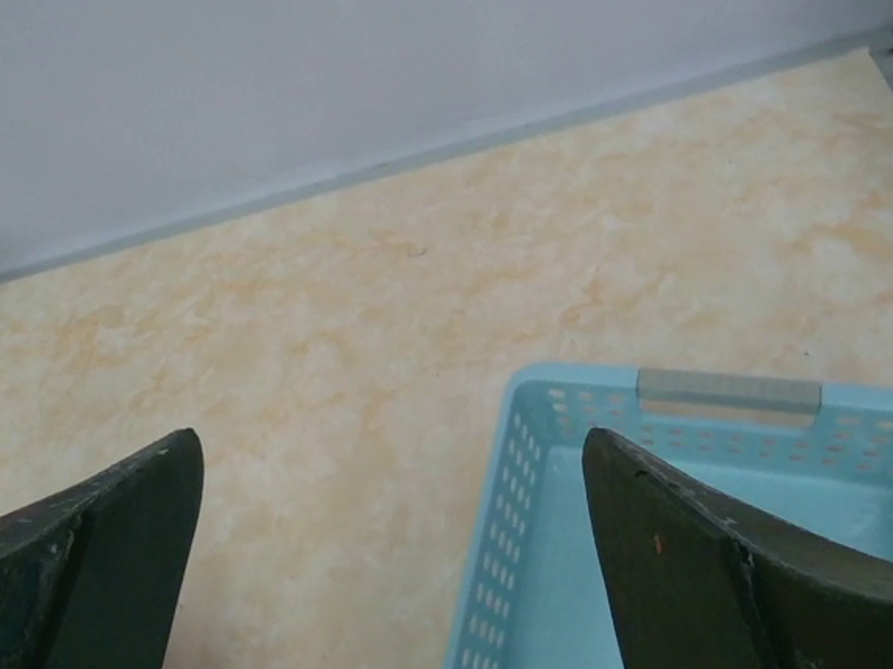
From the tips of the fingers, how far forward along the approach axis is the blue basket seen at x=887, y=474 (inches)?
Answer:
about 3.4 inches
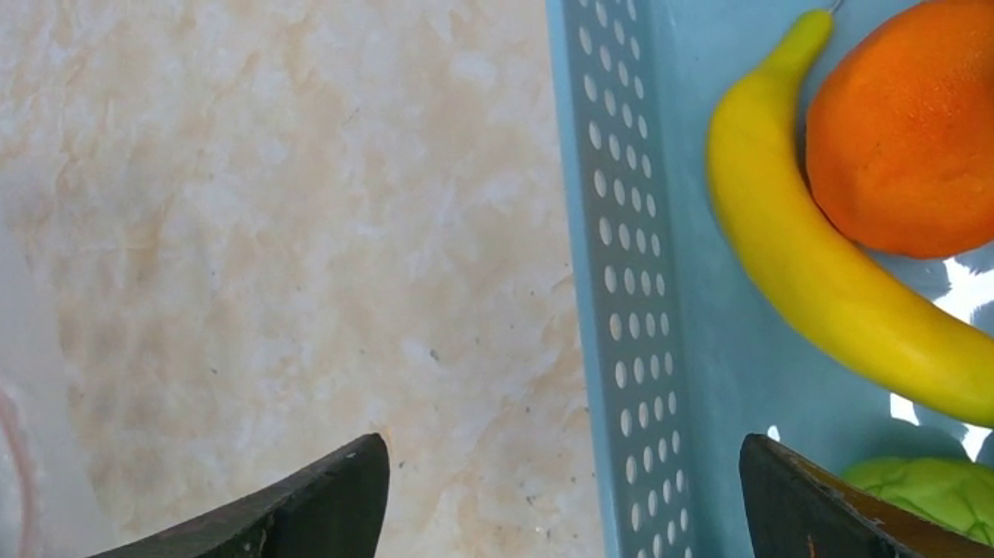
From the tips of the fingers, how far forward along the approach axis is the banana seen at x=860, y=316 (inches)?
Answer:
about 2.3 inches
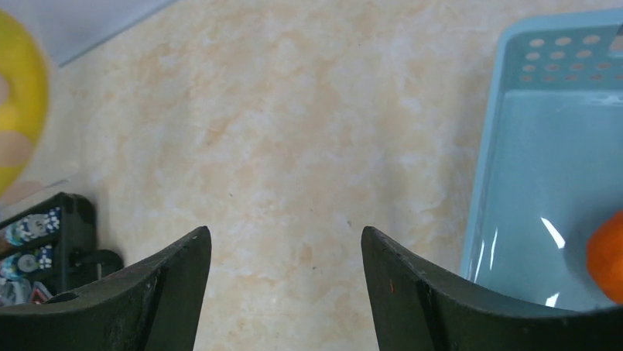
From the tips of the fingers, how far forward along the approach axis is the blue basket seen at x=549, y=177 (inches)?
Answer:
about 3.9 inches
